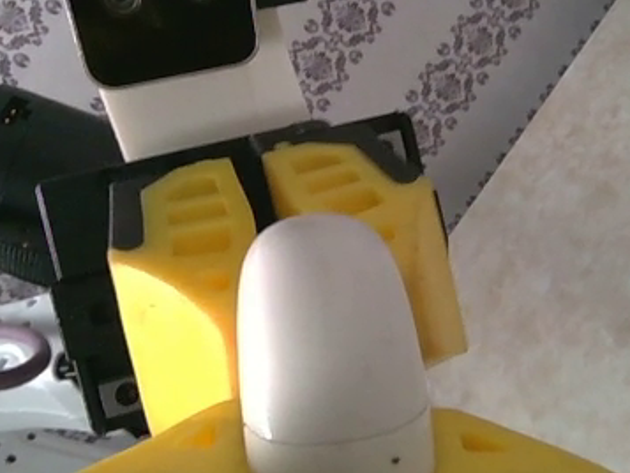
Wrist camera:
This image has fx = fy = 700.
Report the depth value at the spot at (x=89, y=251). 17.0 cm.
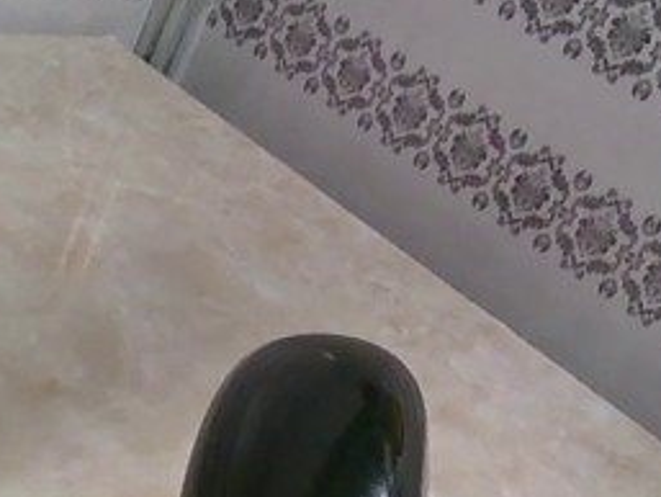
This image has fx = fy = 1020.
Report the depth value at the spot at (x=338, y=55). 85.9 cm.
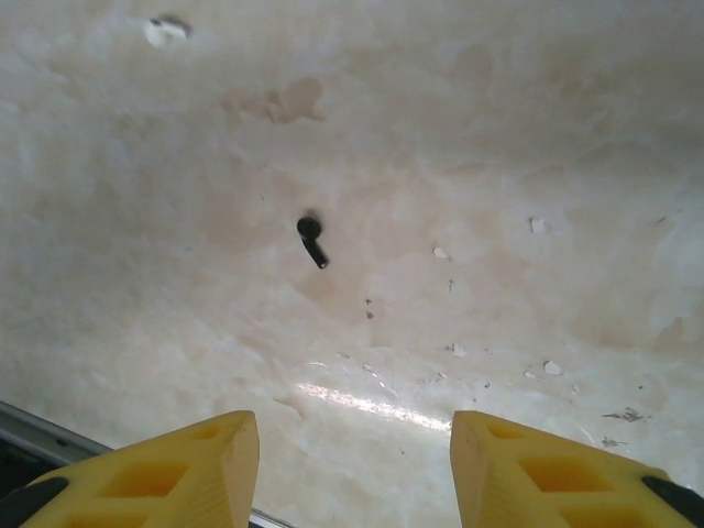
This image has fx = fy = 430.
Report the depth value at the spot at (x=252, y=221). 28.5 cm.
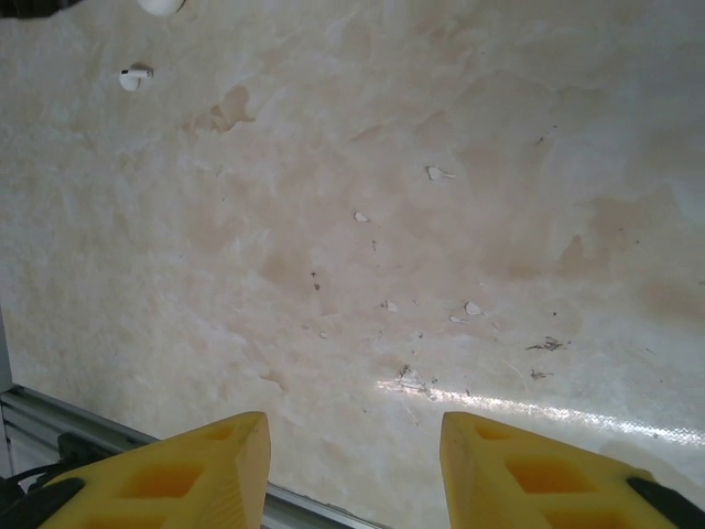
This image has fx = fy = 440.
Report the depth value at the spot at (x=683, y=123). 16.6 cm.
